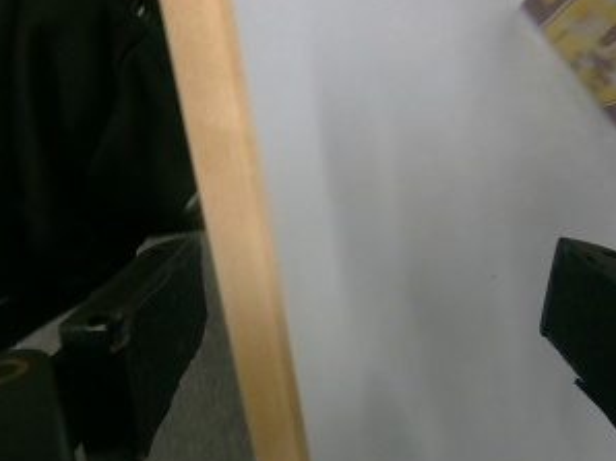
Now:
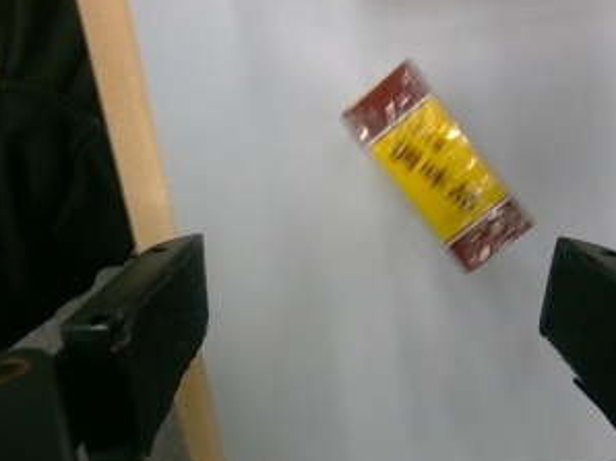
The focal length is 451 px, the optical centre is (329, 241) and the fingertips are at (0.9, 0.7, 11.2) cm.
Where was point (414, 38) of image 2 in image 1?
out of view
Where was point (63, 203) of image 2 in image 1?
[102, 132]
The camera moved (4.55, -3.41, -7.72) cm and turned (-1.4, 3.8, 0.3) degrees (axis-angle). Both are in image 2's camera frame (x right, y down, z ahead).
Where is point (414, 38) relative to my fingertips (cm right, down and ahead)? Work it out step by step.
Same point in image 1: out of view, so can't triangulate
Estimated depth: about 23.4 cm
Right of the camera = (x - centre x) * depth / focal length = (414 - 329) * 23.4 / 451 = 4.4 cm
Down from the camera = (y - centre y) * depth / focal length = (38 - 241) * 23.4 / 451 = -10.5 cm
From the fingertips = (right, down, depth) - fingertips = (4.4, -10.5, 23.4) - (0.9, 0.7, 11.2) = (3.5, -11.2, 12.2) cm
Between the fingers? no
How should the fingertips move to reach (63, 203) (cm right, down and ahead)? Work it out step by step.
Same point in image 1: (102, 132)
Lens distortion: small
Without the rotation = (102, 132) rotated by (1.4, -3.8, -0.3) degrees = (61, 117)
Parallax in y = 117 - 203 = -86 px
Pixels from centre = 117 - 241 = -124 px
Depth = (focal length * move down - pixels from centre * move ahead) / parallax = (451 * (-3.41) - (-124) * (-7.72)) / (-86) = (-1537.91 - 957.28) / (-86) = -2495.19 / (-86) = 29.0 cm
Right of the camera: about -17.3 cm
Down from the camera: about -2.5 cm
From the fingertips = (right, down, depth) - fingertips = (-17.3, -2.5, 29.0) - (0.9, 0.7, 11.2) = (-18.2, -3.2, 17.8) cm
Between the fingers? no
